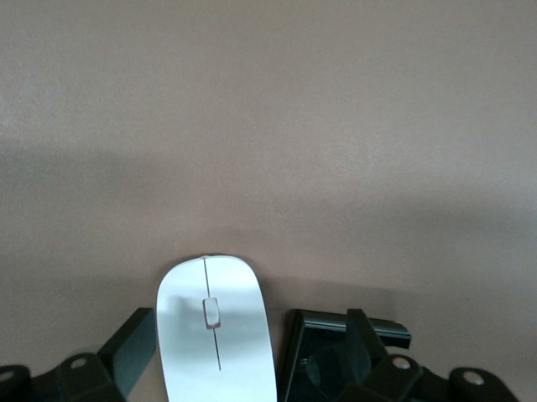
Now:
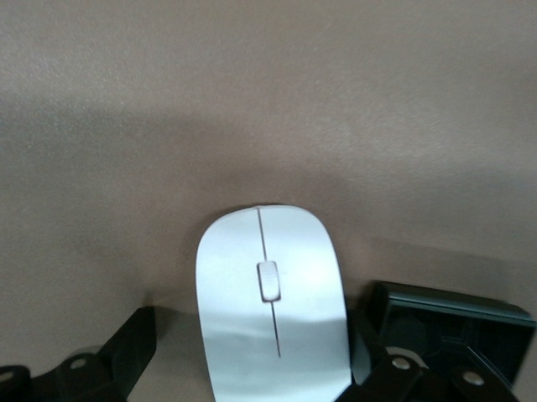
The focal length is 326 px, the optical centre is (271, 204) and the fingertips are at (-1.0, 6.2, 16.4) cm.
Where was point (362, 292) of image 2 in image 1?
[285, 318]
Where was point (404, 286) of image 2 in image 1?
[316, 312]
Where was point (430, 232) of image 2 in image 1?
[334, 271]
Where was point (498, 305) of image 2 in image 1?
[386, 324]
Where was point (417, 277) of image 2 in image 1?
[326, 305]
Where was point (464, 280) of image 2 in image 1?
[362, 307]
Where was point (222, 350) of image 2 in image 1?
[176, 364]
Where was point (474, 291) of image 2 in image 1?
[370, 315]
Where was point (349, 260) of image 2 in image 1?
[274, 294]
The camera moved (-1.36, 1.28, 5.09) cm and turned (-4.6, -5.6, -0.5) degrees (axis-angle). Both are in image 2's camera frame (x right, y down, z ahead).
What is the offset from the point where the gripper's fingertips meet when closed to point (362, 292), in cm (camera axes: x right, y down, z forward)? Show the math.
In image 1: (285, 318)
Lens distortion: small
With the camera's turn undone = (285, 318) rotated by (4.6, 5.6, 0.5) degrees = (316, 290)
Shift in x = 316 − 362 = -46 px
Pixels from centre = 316 − 271 = 45 px
Depth = (focal length × move right − pixels from centre × move ahead) ÷ shift = (326 × (-1.36) − 45 × 5.09) ÷ (-46) = (-443.36 − 229.05) ÷ (-46) = -672.41 ÷ (-46) = 14.6 cm
Right of the camera = (x − centre x) × depth ÷ focal length = (362 − 271) × 14.6 ÷ 326 = 4.1 cm
Down from the camera = (y − centre y) × depth ÷ focal length = (292 − 204) × 14.6 ÷ 326 = 3.9 cm
Offset = (right, down, depth) − fingertips = (4.1, 3.9, 14.6) − (-1.0, 6.2, 16.4) = (5.1, -2.3, -1.8) cm
Between the fingers? no
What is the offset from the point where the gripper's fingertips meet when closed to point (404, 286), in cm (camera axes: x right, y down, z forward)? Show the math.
In image 1: (316, 312)
Lens distortion: small
With the camera's turn undone = (316, 312) rotated by (4.6, 5.6, 0.5) degrees = (347, 286)
Shift in x = 347 − 404 = -57 px
Pixels from centre = 347 − 271 = 76 px
Depth = (focal length × move right − pixels from centre × move ahead) ÷ shift = (326 × (-1.36) − 76 × 5.09) ÷ (-57) = (-443.36 − 386.84) ÷ (-57) = -830.2 ÷ (-57) = 14.6 cm
Right of the camera = (x − centre x) × depth ÷ focal length = (404 − 271) × 14.6 ÷ 326 = 6.0 cm
Down from the camera = (y − centre y) × depth ÷ focal length = (286 − 204) × 14.6 ÷ 326 = 3.7 cm
Offset = (right, down, depth) − fingertips = (6.0, 3.7, 14.6) − (-1.0, 6.2, 16.4) = (7.0, -2.5, -1.8) cm
Between the fingers? no
